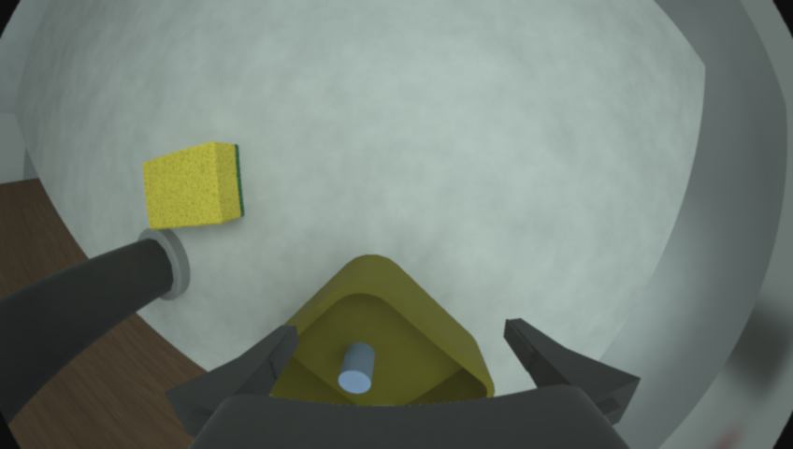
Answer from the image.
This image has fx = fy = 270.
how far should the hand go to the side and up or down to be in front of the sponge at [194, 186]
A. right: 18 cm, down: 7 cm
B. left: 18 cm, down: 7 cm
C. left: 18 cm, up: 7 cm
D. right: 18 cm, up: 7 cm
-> C
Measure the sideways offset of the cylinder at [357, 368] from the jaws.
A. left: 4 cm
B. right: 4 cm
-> A
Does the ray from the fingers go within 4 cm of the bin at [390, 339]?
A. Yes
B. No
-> B
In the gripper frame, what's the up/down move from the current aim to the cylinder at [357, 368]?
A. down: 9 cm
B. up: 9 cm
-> A
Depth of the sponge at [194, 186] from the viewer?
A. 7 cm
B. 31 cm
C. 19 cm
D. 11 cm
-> C
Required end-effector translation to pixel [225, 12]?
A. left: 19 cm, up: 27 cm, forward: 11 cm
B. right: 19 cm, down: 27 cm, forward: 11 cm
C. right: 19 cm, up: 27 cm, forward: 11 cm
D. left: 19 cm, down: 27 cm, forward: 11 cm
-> A
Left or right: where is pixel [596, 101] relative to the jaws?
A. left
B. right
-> B
